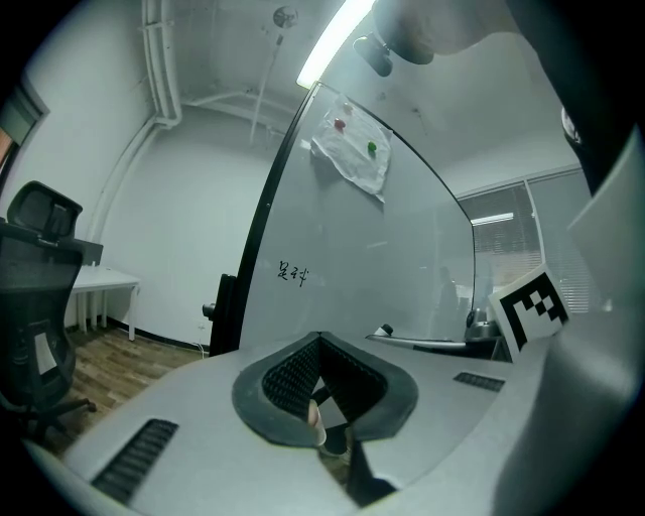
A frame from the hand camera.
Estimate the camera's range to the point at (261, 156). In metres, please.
1.944 m.
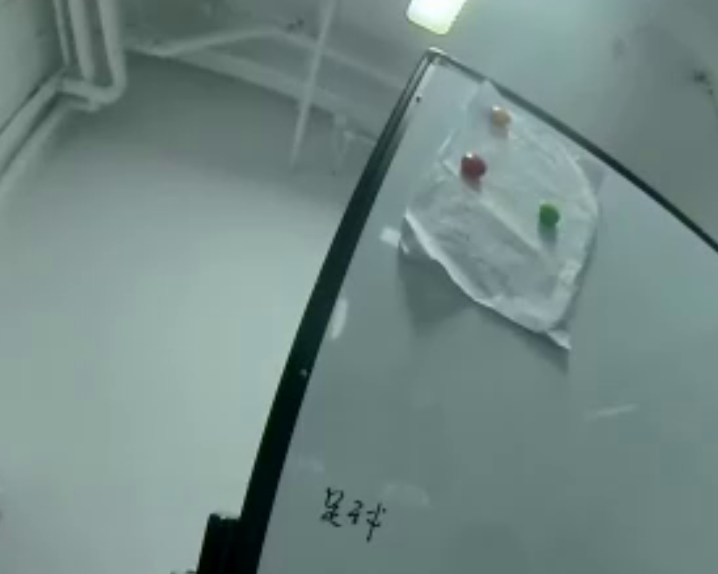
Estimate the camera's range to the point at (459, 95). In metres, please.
0.486 m.
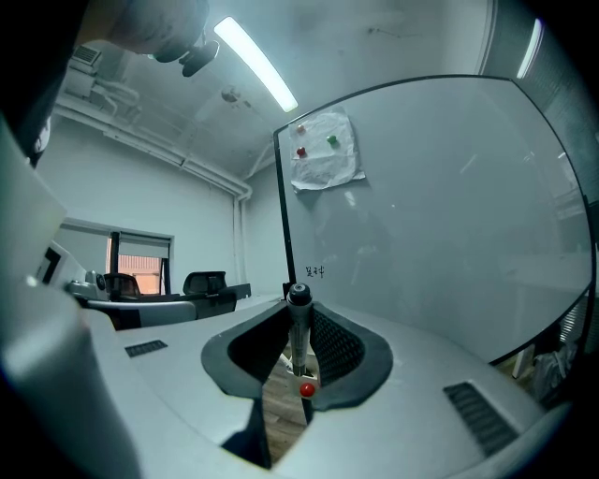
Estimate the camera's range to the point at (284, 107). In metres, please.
1.272 m.
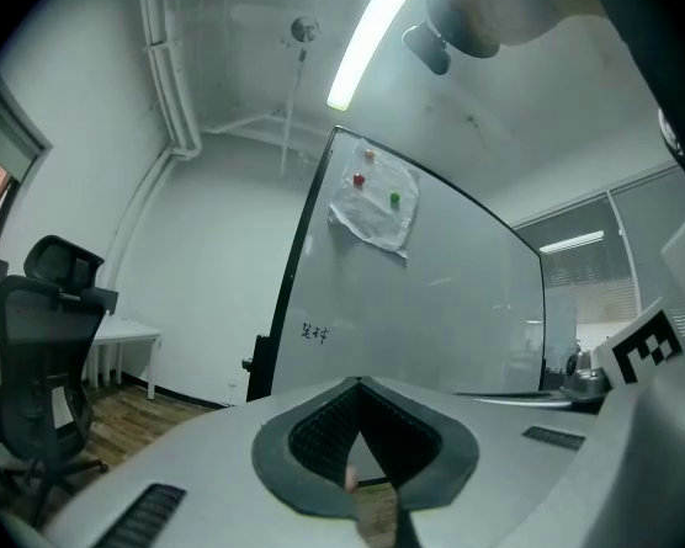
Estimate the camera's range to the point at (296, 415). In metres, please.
0.062 m.
